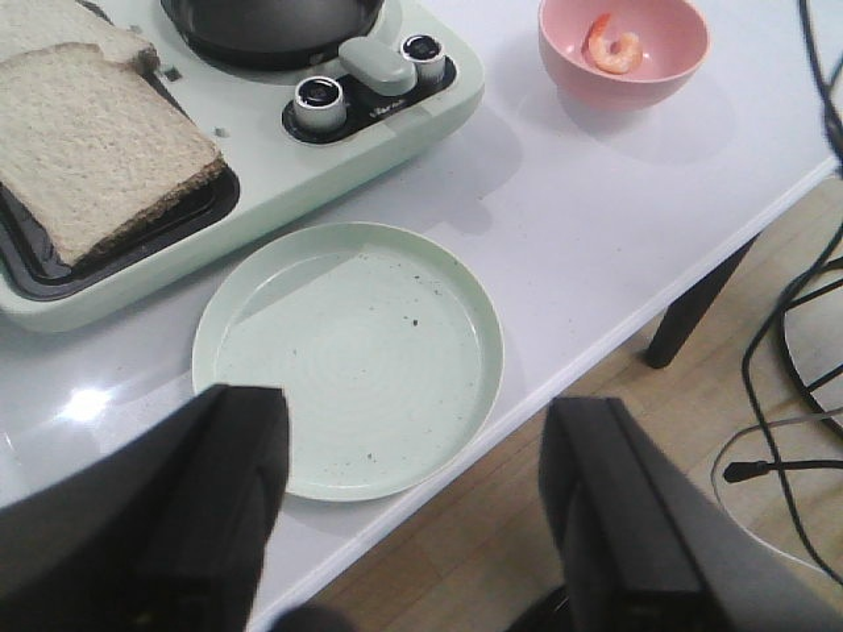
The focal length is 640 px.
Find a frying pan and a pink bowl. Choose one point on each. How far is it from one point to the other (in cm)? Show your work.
Frying pan: at (253, 33), depth ≈ 48.1 cm
Pink bowl: at (672, 29), depth ≈ 53.9 cm
Gap across the image ≈ 33.3 cm
Depth gap = 53.9 - 48.1 = 5.8 cm
Straight-line distance = sqrt(gap across the image^2 + depth gap^2) = sqrt(33.3^2 + 5.8^2) = 33.8 cm
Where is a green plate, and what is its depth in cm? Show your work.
Pixel: (361, 319)
Edge pixels: (260, 250), (449, 459)
Apparent size = sqrt((449 - 260)^2 + (459 - 250)^2) = 282 px
Physical size ≈ 17.9 cm
Distance = focal length * physical size / apparent size = 640 * 17.9 / 282 = 40.6 cm
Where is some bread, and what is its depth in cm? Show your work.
Pixel: (98, 154)
Edge pixels: (13, 193), (149, 87)
Apparent size = sqrt((149 - 13)^2 + (193 - 87)^2) = 172 px
Physical size ≈ 10.3 cm
Distance = focal length * physical size / apparent size = 640 * 10.3 / 172 = 38.3 cm
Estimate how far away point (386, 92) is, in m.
0.41
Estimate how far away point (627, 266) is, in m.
0.46
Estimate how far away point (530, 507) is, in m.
1.12
